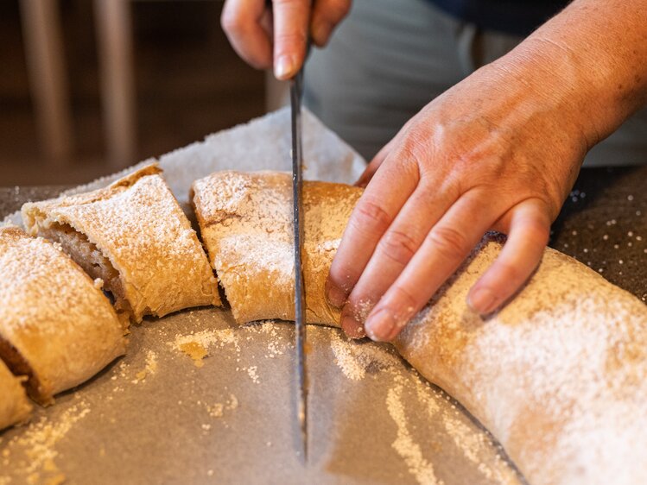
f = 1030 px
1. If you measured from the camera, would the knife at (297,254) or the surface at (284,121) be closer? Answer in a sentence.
From the camera's viewpoint, the closer of the knife at (297,254) and the surface at (284,121) is the knife at (297,254).
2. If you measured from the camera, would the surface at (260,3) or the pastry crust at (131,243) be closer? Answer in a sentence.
From the camera's viewpoint, the closer of the surface at (260,3) and the pastry crust at (131,243) is the pastry crust at (131,243).
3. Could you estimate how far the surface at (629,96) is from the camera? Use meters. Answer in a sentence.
The camera is separated from the surface at (629,96) by 0.512 m.
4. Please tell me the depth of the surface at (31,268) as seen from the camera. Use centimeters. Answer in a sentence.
The range from the camera to the surface at (31,268) is 46.3 cm.
